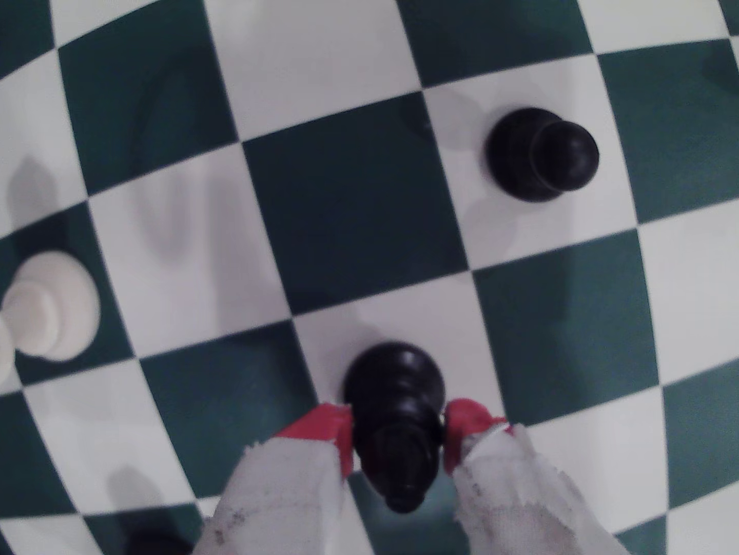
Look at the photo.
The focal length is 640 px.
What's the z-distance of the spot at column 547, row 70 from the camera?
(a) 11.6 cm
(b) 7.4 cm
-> (a)
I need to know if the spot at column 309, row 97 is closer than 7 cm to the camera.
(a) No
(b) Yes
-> (a)
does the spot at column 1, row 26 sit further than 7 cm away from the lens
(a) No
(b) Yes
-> (b)
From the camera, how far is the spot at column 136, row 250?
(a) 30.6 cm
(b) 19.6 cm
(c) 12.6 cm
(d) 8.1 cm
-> (c)
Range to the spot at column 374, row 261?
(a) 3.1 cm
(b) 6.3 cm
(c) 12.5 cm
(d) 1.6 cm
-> (c)
